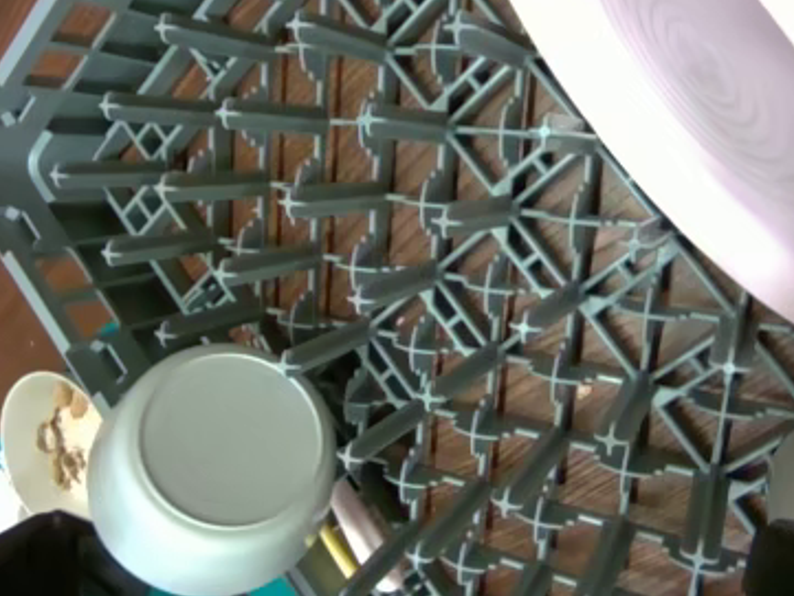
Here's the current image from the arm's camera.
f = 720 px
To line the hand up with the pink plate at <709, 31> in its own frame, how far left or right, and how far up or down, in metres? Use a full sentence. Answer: The in-plane displacement from the gripper axis to the pink plate at <709, 31> amounts to 0.106 m right and 0.051 m up.
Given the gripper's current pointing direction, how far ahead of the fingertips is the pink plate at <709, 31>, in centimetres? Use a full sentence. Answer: Depth-wise, along the approach, the pink plate at <709, 31> lies in front of the fingers by 20.2 cm.
